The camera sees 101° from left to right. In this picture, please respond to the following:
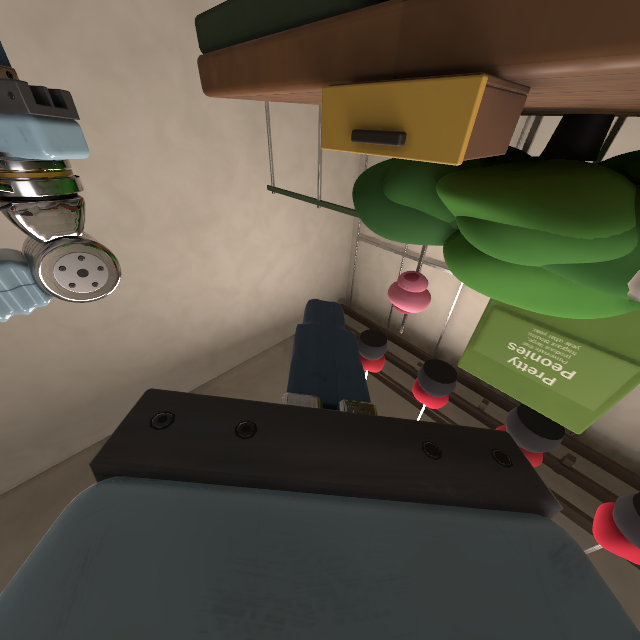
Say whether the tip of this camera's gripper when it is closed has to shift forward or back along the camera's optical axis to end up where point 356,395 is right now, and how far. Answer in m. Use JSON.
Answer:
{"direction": "back", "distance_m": 0.068}

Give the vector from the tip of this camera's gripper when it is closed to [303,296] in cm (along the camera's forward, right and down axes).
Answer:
(473.8, -30.8, -43.9)

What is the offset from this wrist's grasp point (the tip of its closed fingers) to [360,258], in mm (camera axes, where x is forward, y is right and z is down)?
(4965, 790, -1201)

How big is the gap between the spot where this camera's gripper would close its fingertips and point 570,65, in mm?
247

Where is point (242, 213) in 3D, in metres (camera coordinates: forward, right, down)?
(3.346, -0.989, -1.359)

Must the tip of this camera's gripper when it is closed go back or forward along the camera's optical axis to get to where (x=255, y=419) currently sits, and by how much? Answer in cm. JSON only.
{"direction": "back", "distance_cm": 9.3}

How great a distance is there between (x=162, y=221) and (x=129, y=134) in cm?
75.5

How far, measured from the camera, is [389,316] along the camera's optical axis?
5.06 metres

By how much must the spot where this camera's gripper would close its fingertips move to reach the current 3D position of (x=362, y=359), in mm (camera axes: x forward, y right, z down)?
(2421, 417, 387)

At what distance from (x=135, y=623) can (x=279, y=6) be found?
1.716 ft

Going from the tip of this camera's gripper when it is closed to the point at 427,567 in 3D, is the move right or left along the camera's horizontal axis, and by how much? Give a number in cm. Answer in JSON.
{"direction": "right", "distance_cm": 1.7}

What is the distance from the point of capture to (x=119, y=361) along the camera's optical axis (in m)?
3.15

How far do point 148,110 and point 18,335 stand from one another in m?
2.36

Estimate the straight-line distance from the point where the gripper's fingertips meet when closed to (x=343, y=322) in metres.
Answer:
0.03

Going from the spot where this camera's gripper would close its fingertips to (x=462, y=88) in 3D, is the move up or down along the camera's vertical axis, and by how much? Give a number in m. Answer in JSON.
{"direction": "up", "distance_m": 0.174}

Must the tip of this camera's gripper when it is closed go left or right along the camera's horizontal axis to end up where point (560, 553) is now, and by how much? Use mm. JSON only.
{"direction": "right", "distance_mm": 42}

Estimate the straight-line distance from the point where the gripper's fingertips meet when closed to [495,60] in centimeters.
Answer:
24.8

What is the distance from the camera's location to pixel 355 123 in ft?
0.88

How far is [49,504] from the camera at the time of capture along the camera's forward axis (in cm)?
286.6

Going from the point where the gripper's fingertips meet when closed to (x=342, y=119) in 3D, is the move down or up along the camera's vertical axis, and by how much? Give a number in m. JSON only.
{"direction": "up", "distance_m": 0.213}
